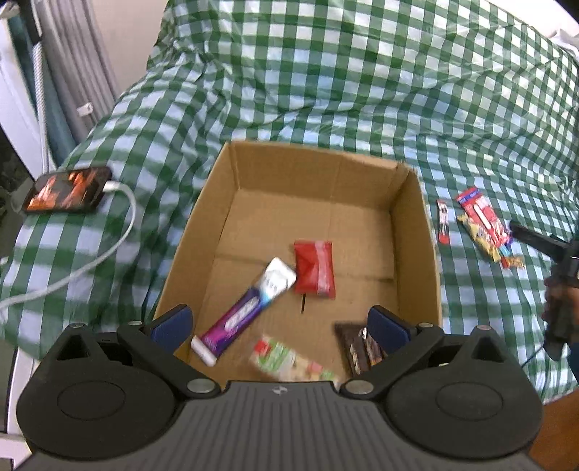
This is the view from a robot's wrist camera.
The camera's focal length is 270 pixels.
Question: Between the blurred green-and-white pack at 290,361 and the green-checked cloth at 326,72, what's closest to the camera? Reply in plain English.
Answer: Of the two, the blurred green-and-white pack at 290,361 and the green-checked cloth at 326,72, the one nearest the camera is the blurred green-and-white pack.

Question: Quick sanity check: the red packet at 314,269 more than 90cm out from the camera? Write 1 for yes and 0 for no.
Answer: 0

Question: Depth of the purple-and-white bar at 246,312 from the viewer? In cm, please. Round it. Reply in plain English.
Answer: The z-distance from the camera to the purple-and-white bar at 246,312 is 32cm.

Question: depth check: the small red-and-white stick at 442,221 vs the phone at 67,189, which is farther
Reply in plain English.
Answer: As for the small red-and-white stick at 442,221 and the phone at 67,189, the farther away is the small red-and-white stick.

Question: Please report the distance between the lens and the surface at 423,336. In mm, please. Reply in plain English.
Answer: In this image, the depth of the surface at 423,336 is roughly 82mm.

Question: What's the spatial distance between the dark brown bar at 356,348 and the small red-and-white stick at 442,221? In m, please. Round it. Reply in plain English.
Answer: The real-world distance between the dark brown bar at 356,348 and the small red-and-white stick at 442,221 is approximately 0.31m.

